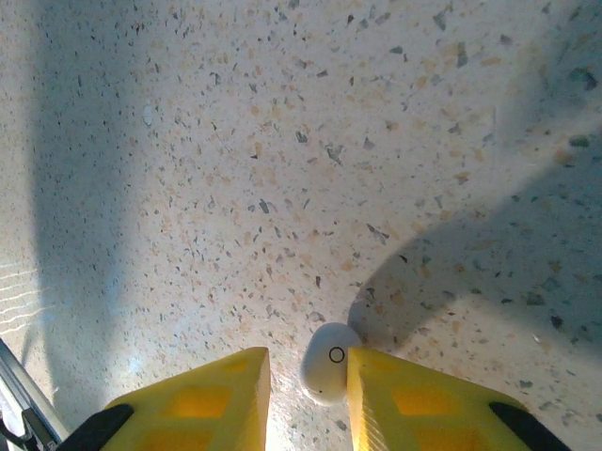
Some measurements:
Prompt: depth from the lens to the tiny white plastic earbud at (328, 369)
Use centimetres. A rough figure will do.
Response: 10 centimetres

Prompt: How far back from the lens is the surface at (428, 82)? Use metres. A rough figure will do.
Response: 0.08 metres

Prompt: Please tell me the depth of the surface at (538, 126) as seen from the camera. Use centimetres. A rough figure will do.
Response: 7 centimetres

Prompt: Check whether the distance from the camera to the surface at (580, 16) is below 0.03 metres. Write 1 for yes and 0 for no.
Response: 0

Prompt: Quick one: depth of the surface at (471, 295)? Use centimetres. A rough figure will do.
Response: 8 centimetres

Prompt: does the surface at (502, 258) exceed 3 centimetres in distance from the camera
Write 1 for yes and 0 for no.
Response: 1

